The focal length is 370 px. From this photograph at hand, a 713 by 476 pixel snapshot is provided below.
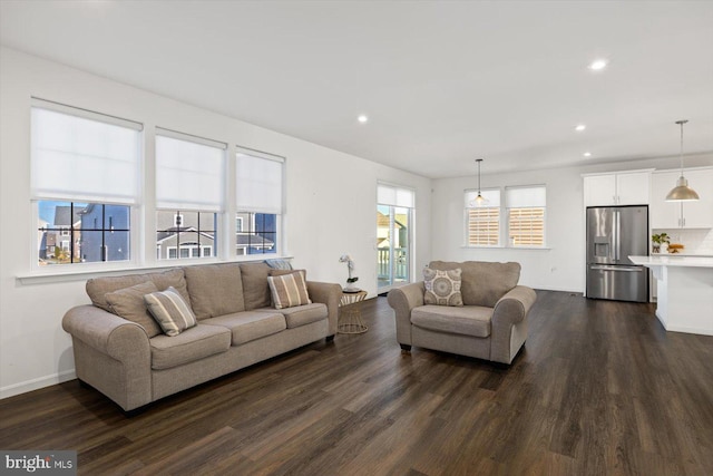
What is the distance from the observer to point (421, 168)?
7.88 m

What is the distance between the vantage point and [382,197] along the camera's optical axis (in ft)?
24.4

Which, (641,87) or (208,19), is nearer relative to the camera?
(208,19)

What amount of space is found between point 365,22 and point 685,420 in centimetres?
344

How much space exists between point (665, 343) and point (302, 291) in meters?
4.16

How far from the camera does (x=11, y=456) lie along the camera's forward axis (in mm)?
2113

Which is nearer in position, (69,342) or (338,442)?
(338,442)

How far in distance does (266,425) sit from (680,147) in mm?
7414

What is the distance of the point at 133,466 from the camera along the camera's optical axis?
2.01 metres

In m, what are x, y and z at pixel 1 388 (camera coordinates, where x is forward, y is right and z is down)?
(2.80, -2.72, 1.15)

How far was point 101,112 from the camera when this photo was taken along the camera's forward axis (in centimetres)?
334

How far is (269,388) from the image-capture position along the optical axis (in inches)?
119

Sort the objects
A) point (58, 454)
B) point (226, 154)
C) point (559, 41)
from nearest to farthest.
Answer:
point (58, 454) < point (559, 41) < point (226, 154)

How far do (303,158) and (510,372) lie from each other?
3.96m

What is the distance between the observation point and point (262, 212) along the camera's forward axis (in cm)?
491

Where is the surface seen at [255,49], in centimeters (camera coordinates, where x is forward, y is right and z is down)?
(283, -78, -146)

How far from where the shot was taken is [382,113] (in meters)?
4.30

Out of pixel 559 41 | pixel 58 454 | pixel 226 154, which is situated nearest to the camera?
pixel 58 454

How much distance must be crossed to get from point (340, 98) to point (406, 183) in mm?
4490

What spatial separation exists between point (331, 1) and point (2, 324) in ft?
11.1

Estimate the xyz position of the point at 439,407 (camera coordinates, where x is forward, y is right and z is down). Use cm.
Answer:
(269, 61, 125)

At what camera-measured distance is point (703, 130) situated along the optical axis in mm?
5004

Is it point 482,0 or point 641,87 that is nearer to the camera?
point 482,0
